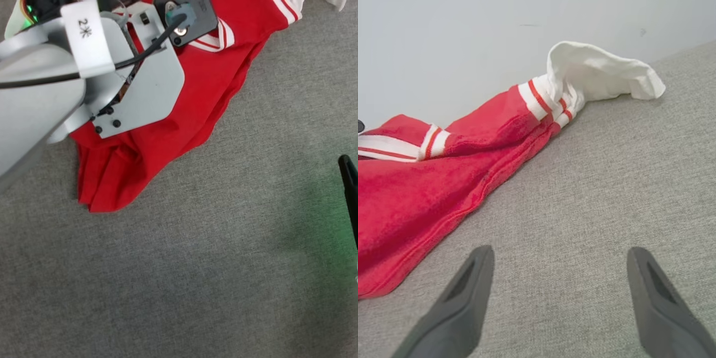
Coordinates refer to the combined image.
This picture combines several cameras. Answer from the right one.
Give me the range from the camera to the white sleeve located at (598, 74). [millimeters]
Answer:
262 millimeters from the camera.
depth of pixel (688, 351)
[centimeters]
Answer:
It's about 6.9 centimeters away.
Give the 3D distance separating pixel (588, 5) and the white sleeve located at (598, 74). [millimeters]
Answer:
approx 257 millimeters
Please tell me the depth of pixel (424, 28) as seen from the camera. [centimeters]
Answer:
Roughly 48.2 centimeters from the viewpoint.
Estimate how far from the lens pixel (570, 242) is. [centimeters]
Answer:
Estimated at 18.5 centimeters.
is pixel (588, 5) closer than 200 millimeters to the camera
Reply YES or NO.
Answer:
NO
